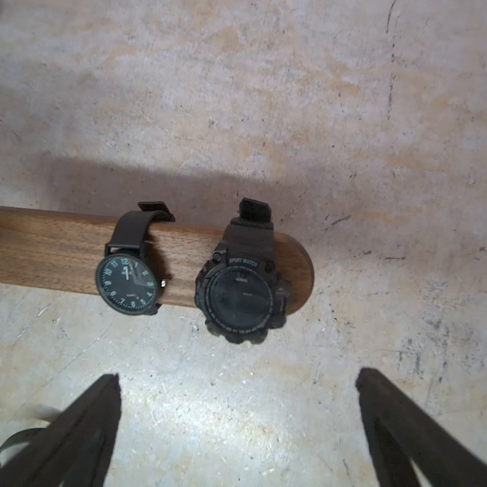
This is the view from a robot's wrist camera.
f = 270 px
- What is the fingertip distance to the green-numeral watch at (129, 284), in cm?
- around 10.2 centimeters
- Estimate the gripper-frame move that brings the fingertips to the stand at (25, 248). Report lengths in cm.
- left: 14.3 centimeters, up: 0.0 centimeters and forward: 9.8 centimeters
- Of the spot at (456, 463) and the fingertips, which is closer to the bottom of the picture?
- the spot at (456, 463)
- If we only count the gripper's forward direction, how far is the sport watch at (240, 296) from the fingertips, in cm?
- around 6.0 centimeters
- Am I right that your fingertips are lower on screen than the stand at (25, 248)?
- yes
